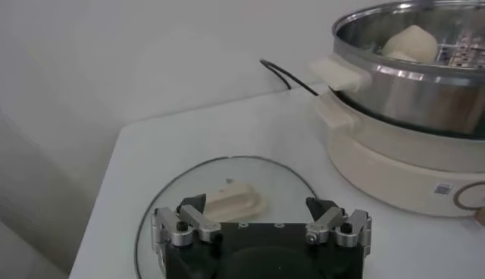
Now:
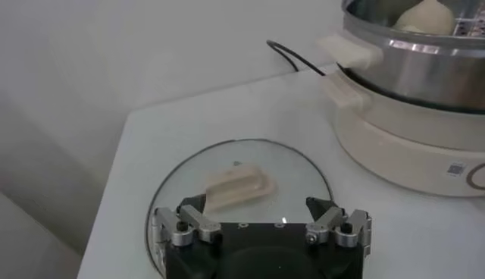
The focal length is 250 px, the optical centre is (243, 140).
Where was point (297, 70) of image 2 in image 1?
[290, 88]
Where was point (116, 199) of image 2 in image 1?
[106, 217]
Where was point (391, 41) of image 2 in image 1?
[378, 66]
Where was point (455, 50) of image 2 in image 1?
[439, 78]
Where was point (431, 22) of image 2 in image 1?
[416, 48]
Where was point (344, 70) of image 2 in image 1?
[335, 92]
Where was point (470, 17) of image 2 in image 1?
[452, 43]
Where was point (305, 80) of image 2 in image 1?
[298, 99]
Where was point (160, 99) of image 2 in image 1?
[154, 114]
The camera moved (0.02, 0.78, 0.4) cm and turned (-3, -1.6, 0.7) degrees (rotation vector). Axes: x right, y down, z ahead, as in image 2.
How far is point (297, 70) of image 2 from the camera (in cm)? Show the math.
Match in image 1: (290, 88)
Lens distortion: small
Without the rotation = (290, 88) rotated by (3, 1.6, -0.7) degrees = (297, 73)
Parallax in y = 73 - 70 = 3 px, too small to triangulate
Estimated depth ≈ 67.8 cm
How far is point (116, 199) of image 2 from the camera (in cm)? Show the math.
Match in image 1: (106, 217)
Lens distortion: small
Without the rotation = (106, 217) rotated by (3, 1.6, -0.7) degrees = (118, 203)
Parallax in y = 203 - 199 = 4 px, too small to triangulate
Estimated depth ≈ 42.3 cm
